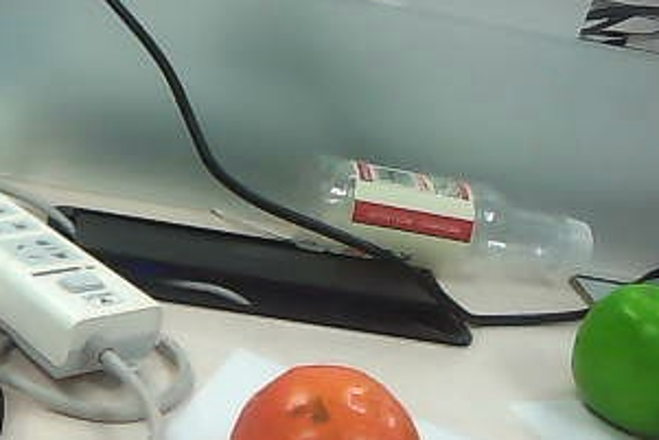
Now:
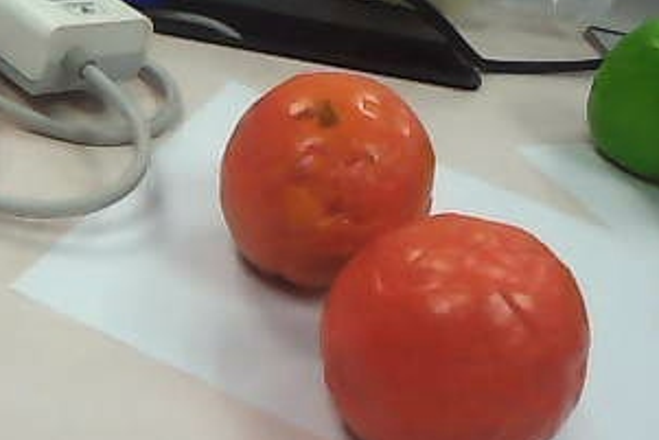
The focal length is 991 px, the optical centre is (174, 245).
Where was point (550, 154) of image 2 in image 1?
[540, 411]
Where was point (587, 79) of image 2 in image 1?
[572, 334]
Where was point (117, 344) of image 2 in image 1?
out of view
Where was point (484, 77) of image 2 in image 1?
[475, 332]
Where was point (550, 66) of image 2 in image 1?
[537, 318]
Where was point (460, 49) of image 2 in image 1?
[451, 309]
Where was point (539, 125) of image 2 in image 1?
[529, 381]
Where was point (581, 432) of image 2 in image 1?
out of view
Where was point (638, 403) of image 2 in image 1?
out of view
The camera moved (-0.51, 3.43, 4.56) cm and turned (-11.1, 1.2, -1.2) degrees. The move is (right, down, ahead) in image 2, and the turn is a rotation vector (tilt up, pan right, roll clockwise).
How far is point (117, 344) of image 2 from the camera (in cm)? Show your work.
Match in image 1: out of view, so can't triangulate
Depth ≈ 32.4 cm
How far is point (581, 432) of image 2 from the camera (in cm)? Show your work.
Match in image 1: out of view, so can't triangulate
Depth ≈ 34.0 cm
